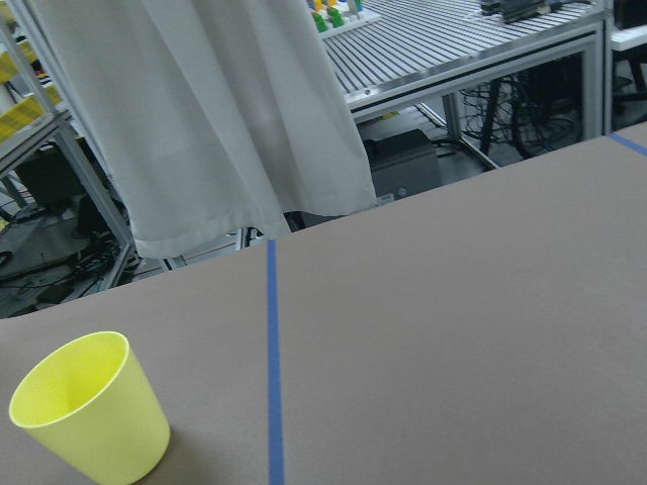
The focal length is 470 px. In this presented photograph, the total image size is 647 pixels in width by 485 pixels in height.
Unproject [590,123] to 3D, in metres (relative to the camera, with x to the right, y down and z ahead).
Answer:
(0.659, -0.298, 1.155)

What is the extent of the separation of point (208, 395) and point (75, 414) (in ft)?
0.39

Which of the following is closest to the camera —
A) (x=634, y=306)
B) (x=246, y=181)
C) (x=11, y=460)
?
(x=634, y=306)

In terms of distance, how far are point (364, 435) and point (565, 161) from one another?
373 millimetres

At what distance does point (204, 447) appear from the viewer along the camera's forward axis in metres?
0.33

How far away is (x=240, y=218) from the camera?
1.19 metres

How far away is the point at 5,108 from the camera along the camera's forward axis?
1.99 m

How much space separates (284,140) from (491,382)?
0.87m

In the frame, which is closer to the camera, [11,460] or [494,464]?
[494,464]

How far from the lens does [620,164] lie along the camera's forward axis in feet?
1.54

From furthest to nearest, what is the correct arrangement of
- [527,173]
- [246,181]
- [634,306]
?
[246,181] > [527,173] > [634,306]

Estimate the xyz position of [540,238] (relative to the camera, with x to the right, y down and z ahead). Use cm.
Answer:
(19.1, -0.5, 41.3)

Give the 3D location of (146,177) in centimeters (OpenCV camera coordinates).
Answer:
(-40.6, -15.4, 107.4)

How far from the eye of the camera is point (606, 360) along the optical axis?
29.8cm

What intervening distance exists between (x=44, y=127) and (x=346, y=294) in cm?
204.6

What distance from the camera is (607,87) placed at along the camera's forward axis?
1.10m

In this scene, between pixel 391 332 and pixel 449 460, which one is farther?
pixel 391 332

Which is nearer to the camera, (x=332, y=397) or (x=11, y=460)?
(x=332, y=397)

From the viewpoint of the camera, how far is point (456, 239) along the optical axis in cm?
44.7

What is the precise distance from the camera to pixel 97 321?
51.3 cm

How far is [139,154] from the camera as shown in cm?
105.2

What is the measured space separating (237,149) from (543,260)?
73.3 centimetres

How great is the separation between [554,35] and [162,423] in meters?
1.10
